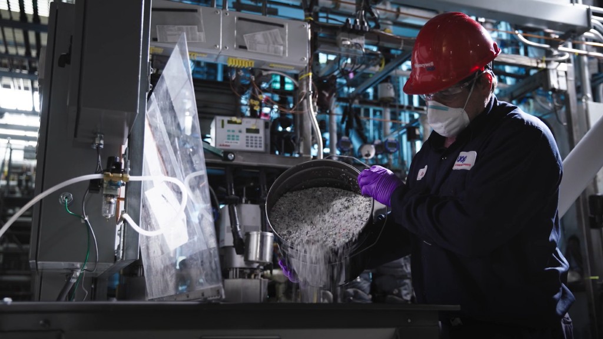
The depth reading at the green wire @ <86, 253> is 2.02 m.
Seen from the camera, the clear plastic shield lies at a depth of 2.14 m.
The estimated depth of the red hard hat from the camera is 2.13 m.
